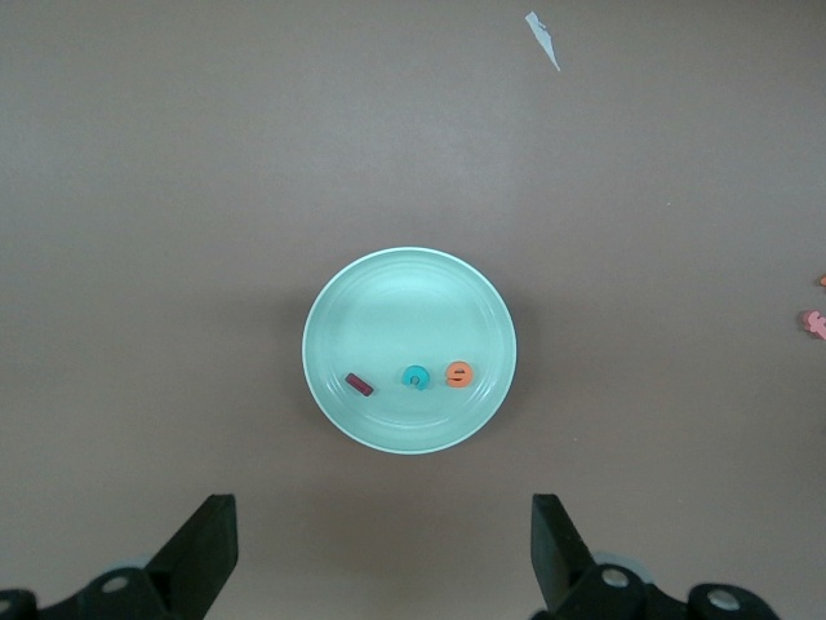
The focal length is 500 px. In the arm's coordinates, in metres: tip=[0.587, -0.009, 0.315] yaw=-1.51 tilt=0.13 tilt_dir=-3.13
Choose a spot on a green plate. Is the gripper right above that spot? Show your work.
Green plate: at (403, 309)
Going straight down, the gripper lands at: (407, 307)
Offset right in the picture ≈ -0.004 m
Offset up in the picture ≈ -0.002 m
Picture right, in the arm's axes = (cos(yaw), sin(yaw)) = (cos(-1.51), sin(-1.51)) = (0.061, -0.998)
Picture up, in the arm's axes = (-sin(yaw), cos(yaw)) = (0.998, 0.061)
Move = offset right · picture right + offset up · picture up = -0.004 · (0.061, -0.998) + (-0.002) · (0.998, 0.061) = (-0.002, 0.004) m
Goal = tip + move = (0.587, -0.009) + (-0.002, 0.004) = (0.585, -0.005) m
Length of the move = √((-0.002)² + 0.004²) = 0.004 m
Lined up (within 0.02 m)? 0.004 < 0.02, so yes
